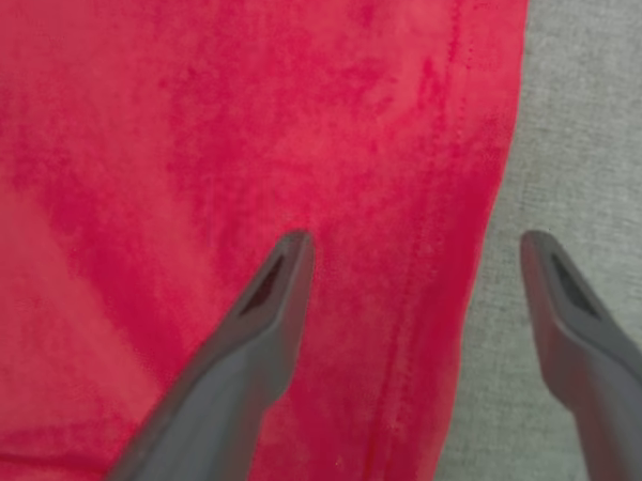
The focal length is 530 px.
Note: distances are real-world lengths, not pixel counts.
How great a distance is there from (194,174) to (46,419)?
6.7cm

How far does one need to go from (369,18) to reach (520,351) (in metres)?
0.094

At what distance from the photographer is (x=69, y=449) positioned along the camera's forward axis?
0.440ft

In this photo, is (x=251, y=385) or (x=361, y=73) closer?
(x=251, y=385)

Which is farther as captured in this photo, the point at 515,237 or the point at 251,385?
the point at 515,237

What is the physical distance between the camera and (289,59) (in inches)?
5.20

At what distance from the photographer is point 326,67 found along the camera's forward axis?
0.132m

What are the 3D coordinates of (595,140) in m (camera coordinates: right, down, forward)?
(0.073, -0.027, 0.130)

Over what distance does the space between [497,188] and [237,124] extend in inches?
2.61

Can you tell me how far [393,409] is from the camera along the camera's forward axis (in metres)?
0.131

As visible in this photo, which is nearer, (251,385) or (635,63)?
(251,385)

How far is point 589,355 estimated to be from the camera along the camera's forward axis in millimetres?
72

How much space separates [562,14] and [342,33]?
60 millimetres

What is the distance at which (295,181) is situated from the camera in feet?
0.433

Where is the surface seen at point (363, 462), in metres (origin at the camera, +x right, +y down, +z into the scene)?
(0.010, 0.054, 0.131)

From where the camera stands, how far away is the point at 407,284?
0.131m

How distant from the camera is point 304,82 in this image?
0.132 metres

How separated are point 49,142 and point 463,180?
0.323ft

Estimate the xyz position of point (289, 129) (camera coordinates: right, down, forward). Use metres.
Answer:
(-0.008, -0.028, 0.132)

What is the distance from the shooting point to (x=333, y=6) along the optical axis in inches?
5.17

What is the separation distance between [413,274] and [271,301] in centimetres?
5.1
